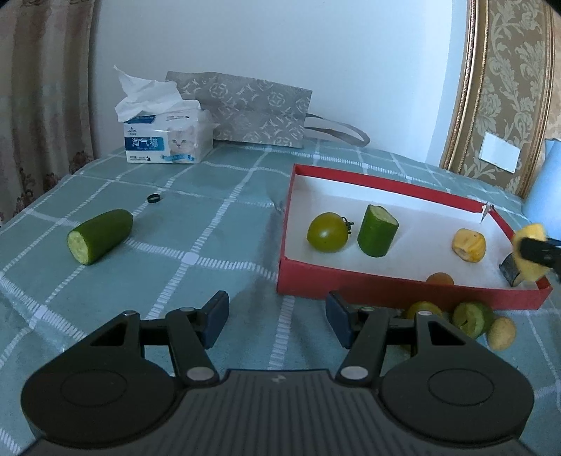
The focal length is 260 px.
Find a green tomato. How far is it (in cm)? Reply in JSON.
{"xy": [328, 232], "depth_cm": 21.7}
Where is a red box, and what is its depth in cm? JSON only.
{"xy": [382, 284], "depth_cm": 17.1}
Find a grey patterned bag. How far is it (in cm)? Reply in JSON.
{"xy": [255, 112], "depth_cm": 45.5}
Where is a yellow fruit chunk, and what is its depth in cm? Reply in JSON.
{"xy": [469, 245], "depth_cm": 24.1}
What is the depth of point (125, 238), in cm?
21.9
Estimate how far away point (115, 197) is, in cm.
27.7
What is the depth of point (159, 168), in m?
0.356
